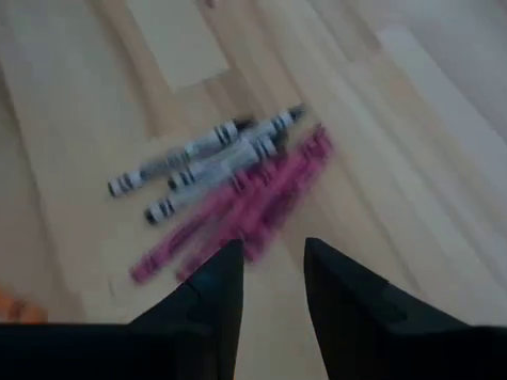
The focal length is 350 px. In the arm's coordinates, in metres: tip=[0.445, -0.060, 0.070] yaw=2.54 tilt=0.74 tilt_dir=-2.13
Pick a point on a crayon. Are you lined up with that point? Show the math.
Crayon: pixel (201, 148)
Spot straight below the gripper: (266, 283)
Gap right in the picture ≈ -0.035 m
Gap up in the picture ≈ 0.074 m
Picture right, in the arm's axes = (cos(yaw), sin(yaw)) = (cos(2.54), sin(2.54)) = (-0.824, 0.566)
Picture up, in the arm's axes = (-sin(yaw), cos(yaw)) = (-0.566, -0.824)
Move = gap right * picture right + gap up * picture up = -0.035 * (-0.824, 0.566) + 0.074 * (-0.566, -0.824) = (-0.013, -0.081) m
Goal = tip + move = (0.445, -0.060) + (-0.013, -0.081) = (0.432, -0.141) m
Distance to move = sqrt((-0.013)^2 + (-0.081)^2) = 0.082 m
Lined up (within 0.02 m)? 0.082 >= 0.02, so no
